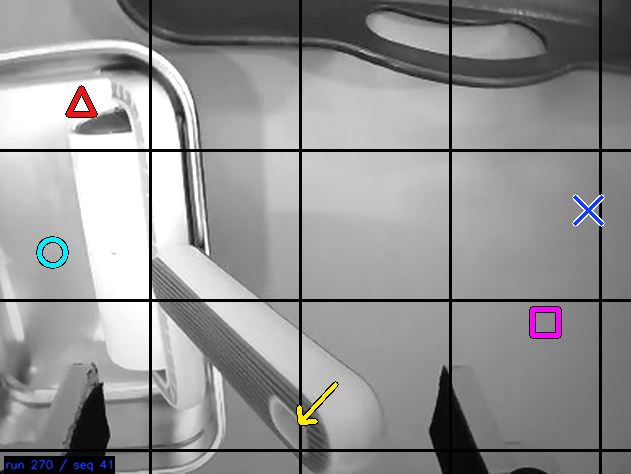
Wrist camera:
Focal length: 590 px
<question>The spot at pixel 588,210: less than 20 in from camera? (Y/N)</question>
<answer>Y</answer>
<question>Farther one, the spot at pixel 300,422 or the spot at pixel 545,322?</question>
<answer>the spot at pixel 545,322</answer>
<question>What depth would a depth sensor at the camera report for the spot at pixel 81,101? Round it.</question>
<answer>9 in</answer>
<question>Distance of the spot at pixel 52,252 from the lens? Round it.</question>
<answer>10 in</answer>
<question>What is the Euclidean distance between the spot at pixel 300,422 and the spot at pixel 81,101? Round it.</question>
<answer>7 in</answer>
